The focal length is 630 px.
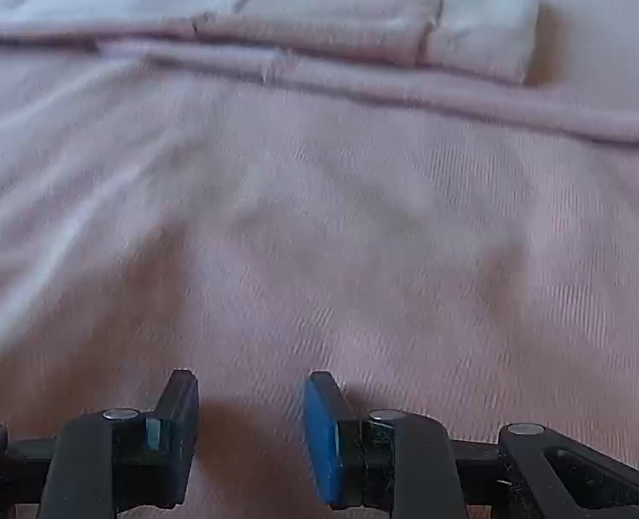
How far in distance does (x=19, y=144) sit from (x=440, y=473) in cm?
22.1

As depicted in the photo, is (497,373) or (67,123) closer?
(497,373)

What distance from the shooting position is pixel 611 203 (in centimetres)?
21.8

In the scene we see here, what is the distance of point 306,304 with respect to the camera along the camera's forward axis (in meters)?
0.18

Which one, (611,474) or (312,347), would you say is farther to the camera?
(312,347)

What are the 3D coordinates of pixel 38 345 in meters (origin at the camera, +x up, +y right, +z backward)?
(-0.025, -0.077, -0.163)

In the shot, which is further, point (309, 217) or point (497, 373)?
point (309, 217)

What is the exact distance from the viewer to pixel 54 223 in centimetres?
20.2

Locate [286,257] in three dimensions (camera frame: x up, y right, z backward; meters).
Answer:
(0.001, -0.010, -0.193)

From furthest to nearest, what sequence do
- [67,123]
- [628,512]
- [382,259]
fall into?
[67,123]
[382,259]
[628,512]

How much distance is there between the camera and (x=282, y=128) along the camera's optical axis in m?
0.24

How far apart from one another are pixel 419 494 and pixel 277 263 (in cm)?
12.3

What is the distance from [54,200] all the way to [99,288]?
5.2 cm

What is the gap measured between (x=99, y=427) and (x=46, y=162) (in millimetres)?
168

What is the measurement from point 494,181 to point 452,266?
0.157 feet

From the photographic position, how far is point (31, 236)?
0.649ft

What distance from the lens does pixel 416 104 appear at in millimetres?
255

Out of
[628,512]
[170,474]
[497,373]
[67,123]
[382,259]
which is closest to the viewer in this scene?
[628,512]

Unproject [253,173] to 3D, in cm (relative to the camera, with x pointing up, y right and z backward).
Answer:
(3.0, -2.3, -22.2)

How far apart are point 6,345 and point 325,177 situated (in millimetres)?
120

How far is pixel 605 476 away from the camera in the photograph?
3.03 inches

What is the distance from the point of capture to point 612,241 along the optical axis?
8.06 inches

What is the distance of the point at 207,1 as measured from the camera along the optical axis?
0.984 feet
